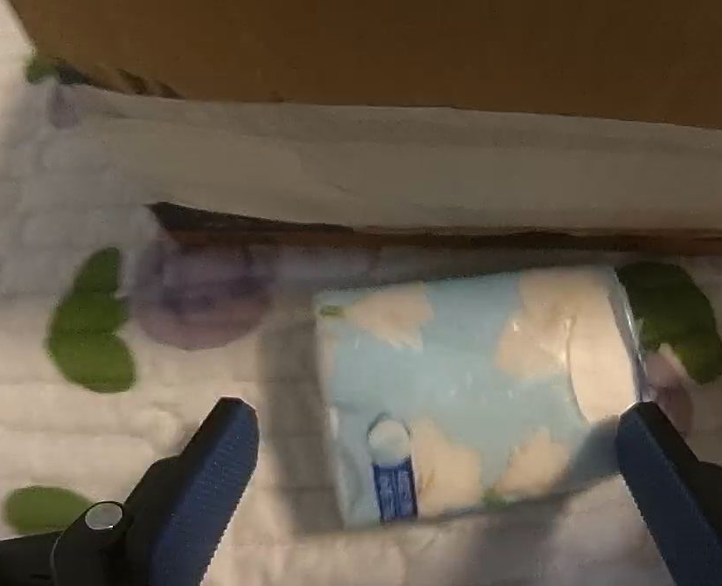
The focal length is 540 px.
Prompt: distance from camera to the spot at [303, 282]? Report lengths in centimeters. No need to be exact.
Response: I'd say 15 centimeters.

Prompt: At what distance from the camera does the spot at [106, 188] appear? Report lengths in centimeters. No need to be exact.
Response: Maybe 16 centimeters.

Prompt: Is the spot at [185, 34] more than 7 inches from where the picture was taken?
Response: No

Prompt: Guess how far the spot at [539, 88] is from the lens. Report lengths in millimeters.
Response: The camera is 76 millimeters from the spot at [539, 88].

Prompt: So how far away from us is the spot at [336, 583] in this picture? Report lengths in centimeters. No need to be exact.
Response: Around 12 centimeters.

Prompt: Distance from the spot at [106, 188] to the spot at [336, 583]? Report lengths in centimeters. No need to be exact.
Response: About 13 centimeters apart.

